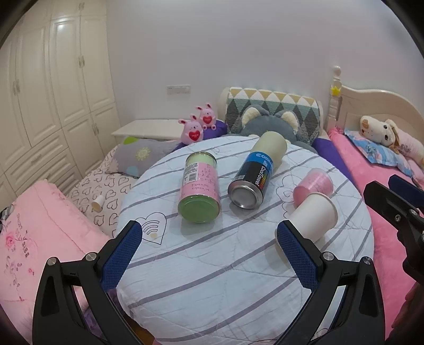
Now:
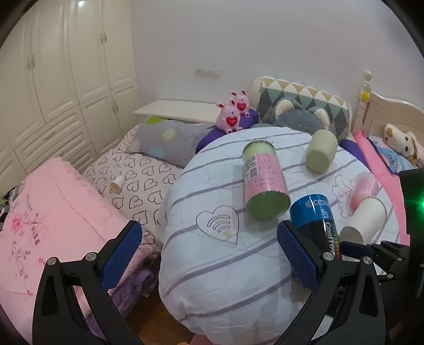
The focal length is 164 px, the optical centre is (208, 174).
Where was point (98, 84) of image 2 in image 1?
[79, 108]
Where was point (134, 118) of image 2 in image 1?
[113, 139]
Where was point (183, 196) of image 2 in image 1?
[127, 206]
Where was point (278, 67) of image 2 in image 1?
[244, 76]
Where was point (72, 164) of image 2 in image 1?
[58, 186]
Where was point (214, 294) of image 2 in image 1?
[137, 285]
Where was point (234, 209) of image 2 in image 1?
[163, 215]
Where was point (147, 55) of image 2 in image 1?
[123, 77]
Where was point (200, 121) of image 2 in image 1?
[172, 137]
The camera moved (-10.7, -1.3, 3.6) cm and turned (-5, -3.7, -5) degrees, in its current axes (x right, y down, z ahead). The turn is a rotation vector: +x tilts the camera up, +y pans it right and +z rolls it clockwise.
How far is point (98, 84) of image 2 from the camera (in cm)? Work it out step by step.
Match in image 1: (79, 108)
Lens distortion: too large to triangulate
Estimated depth: about 119.4 cm
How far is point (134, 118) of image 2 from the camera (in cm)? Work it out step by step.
Match in image 1: (113, 139)
Lens distortion: too large to triangulate
Estimated depth: about 179.5 cm
